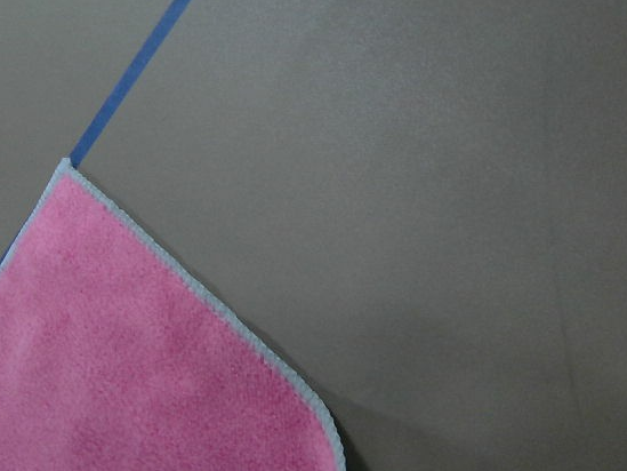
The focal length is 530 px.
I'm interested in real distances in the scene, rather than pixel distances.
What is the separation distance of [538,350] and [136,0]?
0.26m

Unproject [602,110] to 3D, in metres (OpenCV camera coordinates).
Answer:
(0.097, -0.042, 0.180)

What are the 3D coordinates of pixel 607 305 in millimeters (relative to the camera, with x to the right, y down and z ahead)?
(92, 22, 169)

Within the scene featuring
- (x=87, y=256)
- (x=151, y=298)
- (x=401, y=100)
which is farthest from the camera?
(x=87, y=256)

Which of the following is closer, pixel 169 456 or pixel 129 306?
pixel 169 456

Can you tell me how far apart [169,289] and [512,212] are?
14.5cm

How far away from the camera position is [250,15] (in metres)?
0.25

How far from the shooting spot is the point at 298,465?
0.19 meters

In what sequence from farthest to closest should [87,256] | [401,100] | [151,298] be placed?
1. [87,256]
2. [151,298]
3. [401,100]

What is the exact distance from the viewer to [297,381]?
202mm

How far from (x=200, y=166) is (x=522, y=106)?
0.14 meters

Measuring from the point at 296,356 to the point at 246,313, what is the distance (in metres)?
0.03

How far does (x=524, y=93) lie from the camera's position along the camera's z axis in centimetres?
19.1

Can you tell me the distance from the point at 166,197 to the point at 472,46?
0.15 meters

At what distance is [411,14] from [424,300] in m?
0.12

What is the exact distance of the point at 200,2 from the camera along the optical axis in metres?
0.26

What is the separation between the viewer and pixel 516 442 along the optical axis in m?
0.17

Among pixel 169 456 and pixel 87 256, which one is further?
pixel 87 256

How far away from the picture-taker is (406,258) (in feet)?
0.65

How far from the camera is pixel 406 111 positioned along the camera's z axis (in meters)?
0.21

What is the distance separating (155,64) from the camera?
0.27 metres

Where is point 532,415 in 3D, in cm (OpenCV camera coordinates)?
(7.0, 5.7, 17.1)

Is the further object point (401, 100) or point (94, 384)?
point (94, 384)
